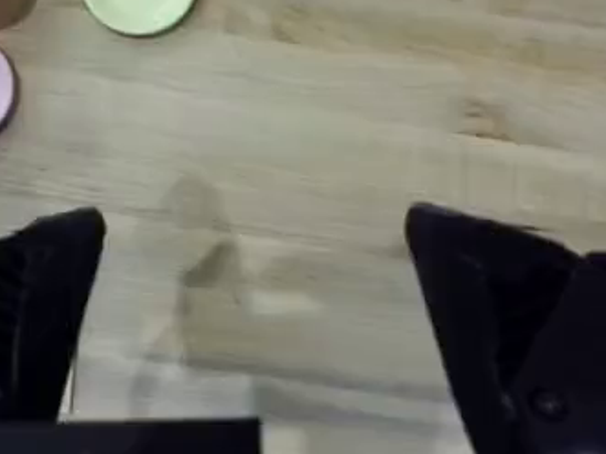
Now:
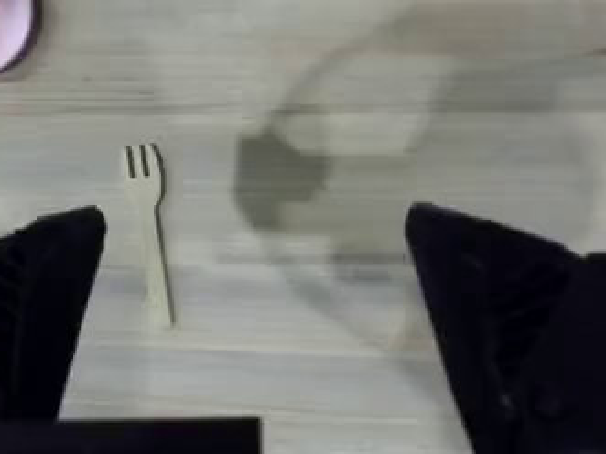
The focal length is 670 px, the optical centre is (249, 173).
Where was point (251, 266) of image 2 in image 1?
[159, 363]
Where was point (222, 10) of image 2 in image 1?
[176, 134]
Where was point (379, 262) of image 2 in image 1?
[275, 375]
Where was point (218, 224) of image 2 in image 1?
[136, 319]
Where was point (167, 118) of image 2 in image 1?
[109, 215]
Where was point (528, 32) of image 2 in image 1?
[417, 197]
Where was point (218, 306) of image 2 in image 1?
[120, 399]
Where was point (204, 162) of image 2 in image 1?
[134, 260]
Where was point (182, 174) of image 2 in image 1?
[112, 268]
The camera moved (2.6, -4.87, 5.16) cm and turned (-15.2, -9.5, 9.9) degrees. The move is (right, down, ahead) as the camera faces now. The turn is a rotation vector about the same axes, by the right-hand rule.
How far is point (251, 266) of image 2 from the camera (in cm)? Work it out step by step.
In image 1: (159, 363)
Lens distortion: small
Corrected for the turn = (159, 363) rotated by (15.2, 9.5, -9.9) degrees = (290, 183)
Shift in y = 183 - 266 = -83 px
Pixels from centre = 183 - 173 = 10 px
Depth = (focal length * move down - pixels from centre * move ahead) / shift = (670 * (-4.87) - 10 * 5.16) / (-83) = (-3262.9 - 51.6) / (-83) = -3314.5 / (-83) = 39.9 cm
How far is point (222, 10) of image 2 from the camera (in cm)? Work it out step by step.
In image 1: (176, 134)
Lens distortion: small
Corrected for the turn = (176, 134) rotated by (15.2, 9.5, -9.9) degrees = (265, -46)
Shift in y = -46 - 10 = -56 px
Pixels from centre = -46 - 173 = -219 px
Depth = (focal length * move down - pixels from centre * move ahead) / shift = (670 * (-4.87) - (-219) * 5.16) / (-56) = (-3262.9 - (-1130.04)) / (-56) = -2132.86 / (-56) = 38.1 cm
